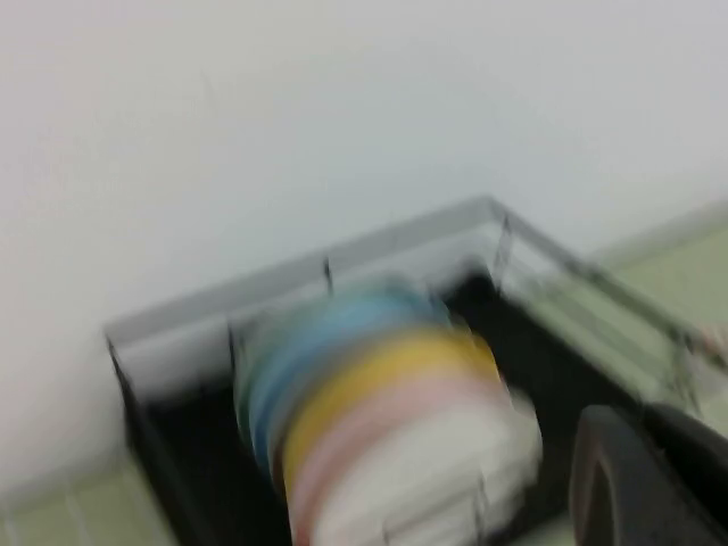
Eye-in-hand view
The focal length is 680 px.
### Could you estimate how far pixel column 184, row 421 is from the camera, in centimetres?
61.6cm.

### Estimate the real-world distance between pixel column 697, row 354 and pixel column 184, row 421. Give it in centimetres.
53.0cm.

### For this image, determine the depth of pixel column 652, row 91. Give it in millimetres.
725mm.

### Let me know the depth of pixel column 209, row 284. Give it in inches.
22.6in.

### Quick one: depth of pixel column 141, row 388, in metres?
0.602m.

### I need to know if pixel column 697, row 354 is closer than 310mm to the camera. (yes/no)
No.

